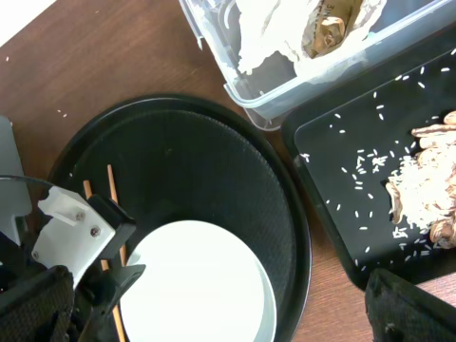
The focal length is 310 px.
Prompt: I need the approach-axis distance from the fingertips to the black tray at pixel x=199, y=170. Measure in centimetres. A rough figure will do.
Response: roughly 26 cm

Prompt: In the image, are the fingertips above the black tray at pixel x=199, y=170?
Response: no

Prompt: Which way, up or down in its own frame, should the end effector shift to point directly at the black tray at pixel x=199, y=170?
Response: down

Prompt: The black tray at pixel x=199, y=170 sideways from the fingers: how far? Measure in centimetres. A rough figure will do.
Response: left 2 cm

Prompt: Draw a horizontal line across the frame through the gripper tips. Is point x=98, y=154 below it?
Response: no

